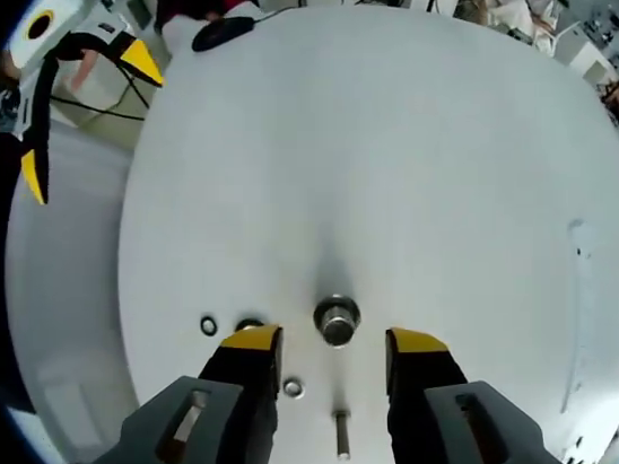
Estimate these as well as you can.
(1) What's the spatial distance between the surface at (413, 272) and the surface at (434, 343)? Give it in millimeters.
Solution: Looks like 113mm.
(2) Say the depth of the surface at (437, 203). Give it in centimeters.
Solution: 19.6cm from the camera.
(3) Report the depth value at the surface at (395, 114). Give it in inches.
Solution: 8.6in, roughly.
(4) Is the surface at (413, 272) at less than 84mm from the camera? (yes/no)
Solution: No.
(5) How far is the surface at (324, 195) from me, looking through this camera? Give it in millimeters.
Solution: It's roughly 207mm from the lens.
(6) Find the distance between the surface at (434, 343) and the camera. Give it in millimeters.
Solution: Looks like 80mm.
